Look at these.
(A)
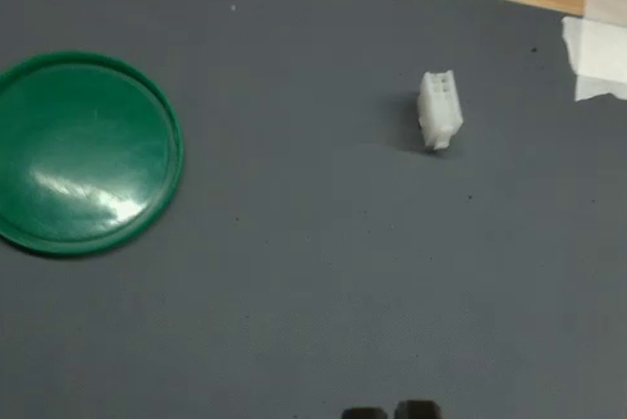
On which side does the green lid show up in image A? left
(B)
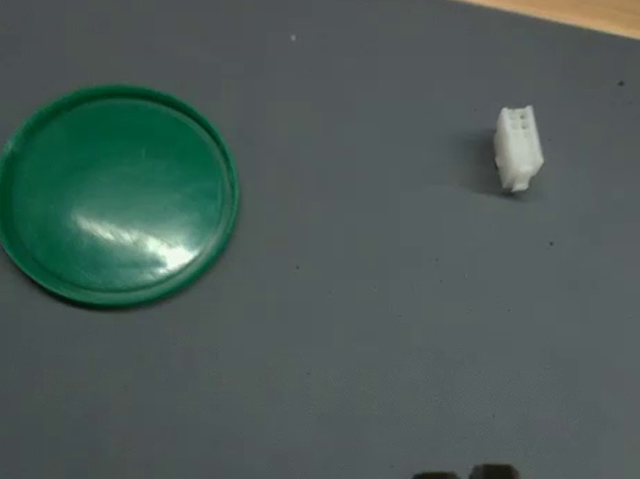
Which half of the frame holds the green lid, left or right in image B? left
